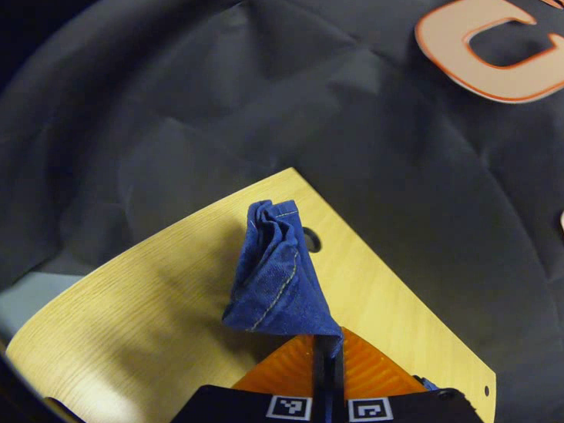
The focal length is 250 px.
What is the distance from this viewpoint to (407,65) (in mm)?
318

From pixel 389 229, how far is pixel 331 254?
0.156 meters

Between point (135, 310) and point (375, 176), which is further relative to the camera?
point (375, 176)

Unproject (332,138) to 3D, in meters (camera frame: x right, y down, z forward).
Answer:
(0.095, -0.168, 0.466)

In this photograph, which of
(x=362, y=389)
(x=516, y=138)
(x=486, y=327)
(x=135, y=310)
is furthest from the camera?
(x=486, y=327)

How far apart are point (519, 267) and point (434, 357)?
12.04 inches

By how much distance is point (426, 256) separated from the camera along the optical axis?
47.0cm

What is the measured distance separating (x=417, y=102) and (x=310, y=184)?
306 mm

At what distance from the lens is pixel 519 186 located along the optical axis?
287mm

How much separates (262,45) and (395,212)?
1.565 feet

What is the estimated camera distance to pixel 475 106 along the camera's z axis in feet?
0.935

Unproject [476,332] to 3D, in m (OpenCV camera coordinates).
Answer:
(0.549, 0.402, 0.466)

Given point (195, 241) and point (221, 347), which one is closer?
point (221, 347)

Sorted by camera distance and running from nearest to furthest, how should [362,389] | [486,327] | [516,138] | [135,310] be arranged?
[362,389]
[135,310]
[516,138]
[486,327]

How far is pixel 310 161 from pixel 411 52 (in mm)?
331

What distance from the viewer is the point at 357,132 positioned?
0.433m

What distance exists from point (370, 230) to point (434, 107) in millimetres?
328

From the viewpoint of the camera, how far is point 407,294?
1.654 ft

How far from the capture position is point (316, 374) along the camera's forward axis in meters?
0.080

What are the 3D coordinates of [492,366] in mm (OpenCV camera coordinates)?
(758, 670, 485)

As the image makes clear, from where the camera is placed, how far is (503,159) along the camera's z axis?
293 mm

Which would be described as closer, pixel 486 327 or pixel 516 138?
pixel 516 138

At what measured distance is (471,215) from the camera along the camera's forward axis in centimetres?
37.5
